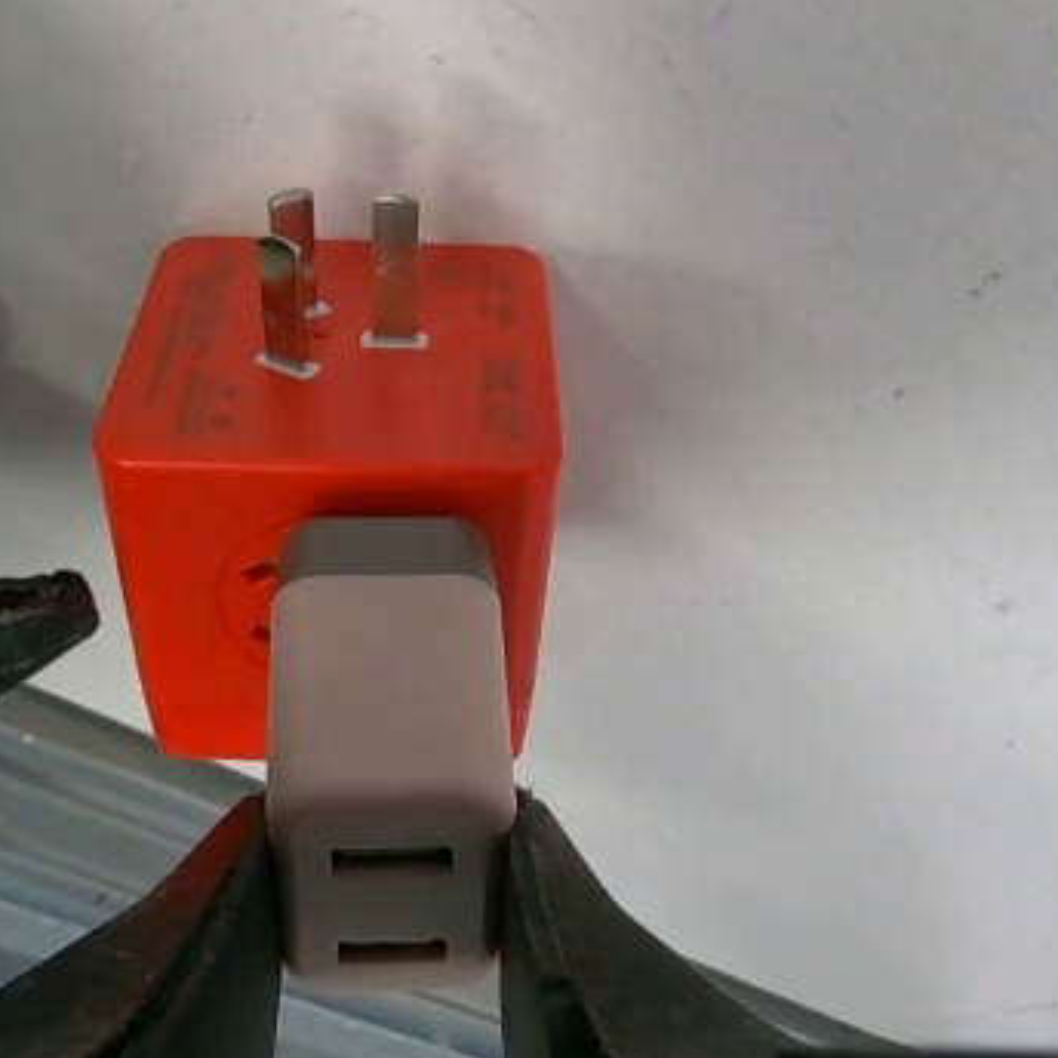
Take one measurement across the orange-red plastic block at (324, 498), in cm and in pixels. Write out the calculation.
Actual size ≈ 5.7 cm
Endpoints: (106, 498), (555, 498)
Size in pixels = 555 - 106 = 449 px
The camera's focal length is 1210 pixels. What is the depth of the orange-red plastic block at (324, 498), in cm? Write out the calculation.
Depth = focal length · actual size / size in pixels = 1210 · 5.7 / 449 = 15.4 cm
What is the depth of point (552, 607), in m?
0.245
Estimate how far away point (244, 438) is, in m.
0.151
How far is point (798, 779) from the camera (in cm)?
28.4
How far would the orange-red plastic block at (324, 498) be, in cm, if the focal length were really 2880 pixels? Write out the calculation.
Depth = focal length · actual size / size in pixels = 2880 · 5.7 / 449 = 36.6 cm
